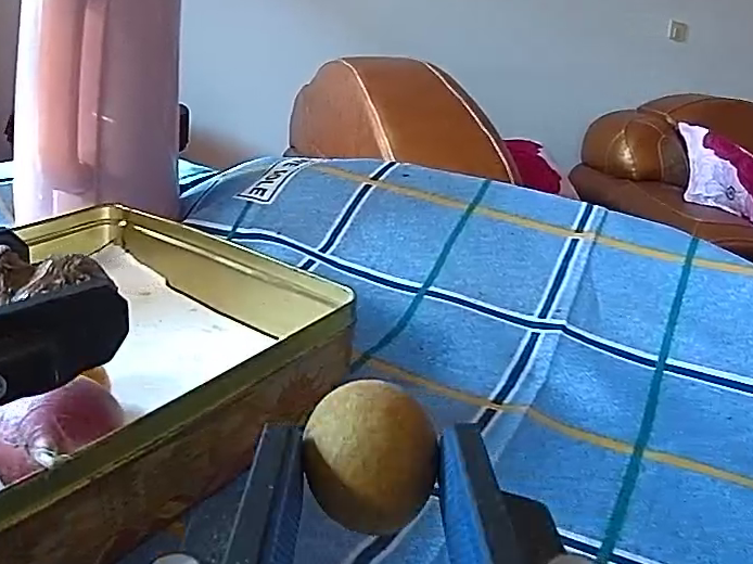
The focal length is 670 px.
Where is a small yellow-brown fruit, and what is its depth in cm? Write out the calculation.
Pixel: (366, 437)
Edge pixels: (370, 380), (370, 533)
Apparent span = 533 - 380 = 153 px
Physical span ≈ 2.8 cm
Depth = focal length × physical span / apparent span = 670 × 2.8 / 153 = 12.3 cm
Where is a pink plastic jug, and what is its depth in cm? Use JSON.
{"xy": [100, 7], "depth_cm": 38.7}
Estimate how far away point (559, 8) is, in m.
2.471
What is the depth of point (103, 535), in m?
0.198
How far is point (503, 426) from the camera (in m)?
0.309
